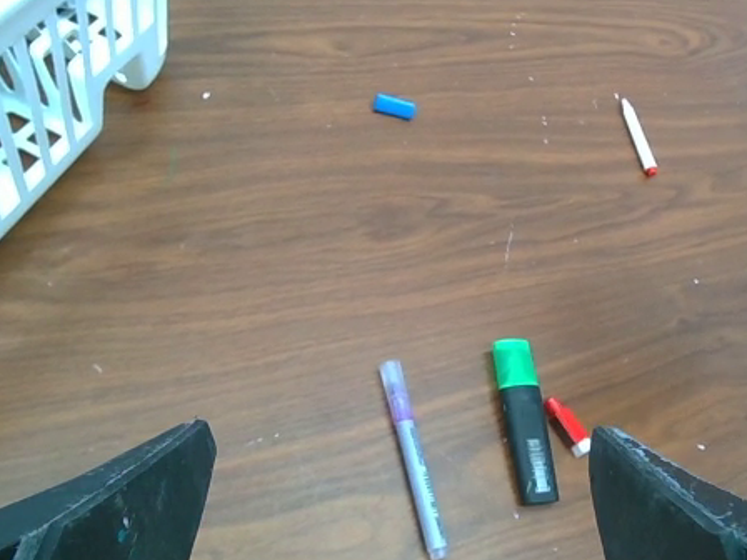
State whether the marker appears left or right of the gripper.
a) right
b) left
a
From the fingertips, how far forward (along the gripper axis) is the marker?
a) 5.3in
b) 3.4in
a
